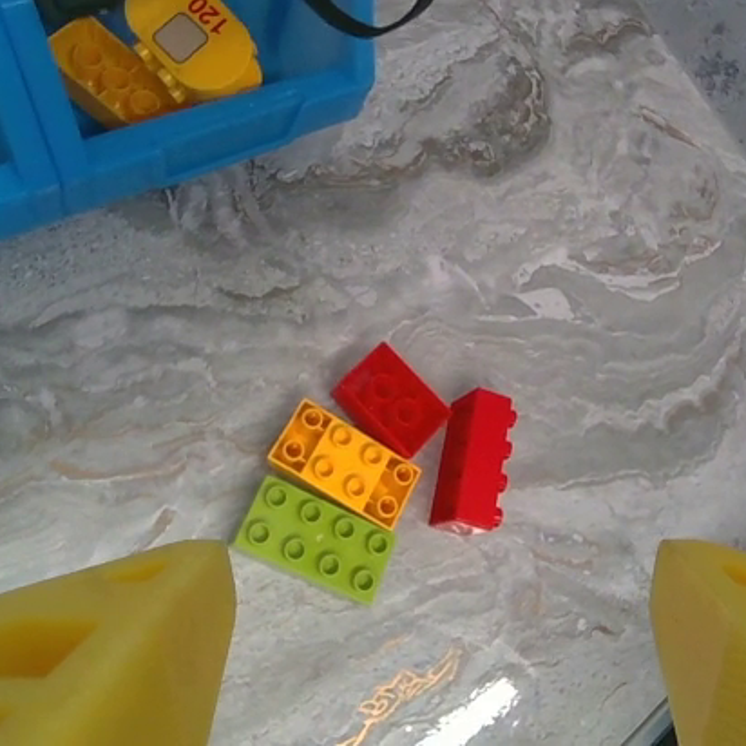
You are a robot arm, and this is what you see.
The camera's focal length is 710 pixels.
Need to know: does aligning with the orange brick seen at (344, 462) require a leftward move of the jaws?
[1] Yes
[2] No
[1] Yes
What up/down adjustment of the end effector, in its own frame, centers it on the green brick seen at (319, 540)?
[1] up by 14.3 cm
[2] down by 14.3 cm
[2] down by 14.3 cm
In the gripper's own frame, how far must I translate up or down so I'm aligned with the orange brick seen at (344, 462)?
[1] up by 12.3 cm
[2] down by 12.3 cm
[2] down by 12.3 cm
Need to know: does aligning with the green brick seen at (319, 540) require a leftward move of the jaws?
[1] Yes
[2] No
[1] Yes
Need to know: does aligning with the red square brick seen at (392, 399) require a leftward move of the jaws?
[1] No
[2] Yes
[2] Yes
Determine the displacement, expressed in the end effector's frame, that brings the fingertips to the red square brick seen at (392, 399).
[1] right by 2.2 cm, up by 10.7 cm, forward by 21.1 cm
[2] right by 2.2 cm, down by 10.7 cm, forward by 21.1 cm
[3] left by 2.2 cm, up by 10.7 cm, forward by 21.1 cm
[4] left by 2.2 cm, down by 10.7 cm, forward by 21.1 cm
[4] left by 2.2 cm, down by 10.7 cm, forward by 21.1 cm
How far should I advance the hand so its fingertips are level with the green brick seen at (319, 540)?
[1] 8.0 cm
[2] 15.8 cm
[2] 15.8 cm
